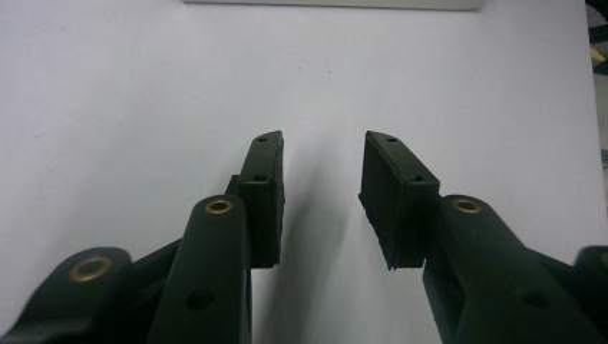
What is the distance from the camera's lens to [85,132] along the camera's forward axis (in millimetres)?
106

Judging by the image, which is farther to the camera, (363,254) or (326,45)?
(326,45)

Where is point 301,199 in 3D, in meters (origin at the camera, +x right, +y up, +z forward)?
(-0.001, -0.010, 0.114)

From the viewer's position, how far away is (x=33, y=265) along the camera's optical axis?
0.296ft

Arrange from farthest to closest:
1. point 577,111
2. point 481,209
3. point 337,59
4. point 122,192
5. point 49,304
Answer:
1. point 577,111
2. point 337,59
3. point 122,192
4. point 481,209
5. point 49,304

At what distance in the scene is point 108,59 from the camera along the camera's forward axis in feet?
0.392

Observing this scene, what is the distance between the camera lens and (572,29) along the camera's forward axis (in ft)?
0.626

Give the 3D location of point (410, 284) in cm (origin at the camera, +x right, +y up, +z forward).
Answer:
(3.7, -3.9, 10.8)

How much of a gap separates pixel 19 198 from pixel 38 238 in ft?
0.049

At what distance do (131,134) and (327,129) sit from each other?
0.073 meters

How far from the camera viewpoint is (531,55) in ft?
0.579

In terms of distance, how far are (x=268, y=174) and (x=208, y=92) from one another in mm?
61

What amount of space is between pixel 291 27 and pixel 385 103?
57 millimetres

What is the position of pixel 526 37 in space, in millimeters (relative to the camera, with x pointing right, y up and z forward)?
(131, 79, 181)

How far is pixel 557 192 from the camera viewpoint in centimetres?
14.7

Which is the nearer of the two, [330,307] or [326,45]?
[330,307]

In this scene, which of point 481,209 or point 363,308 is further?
point 363,308

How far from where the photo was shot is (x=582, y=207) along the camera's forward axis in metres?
0.146

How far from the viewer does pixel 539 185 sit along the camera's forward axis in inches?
5.66

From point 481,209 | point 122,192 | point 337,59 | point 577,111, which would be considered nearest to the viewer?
point 481,209

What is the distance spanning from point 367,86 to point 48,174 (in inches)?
4.96

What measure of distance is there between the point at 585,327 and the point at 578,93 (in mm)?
181

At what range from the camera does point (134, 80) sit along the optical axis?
0.118m
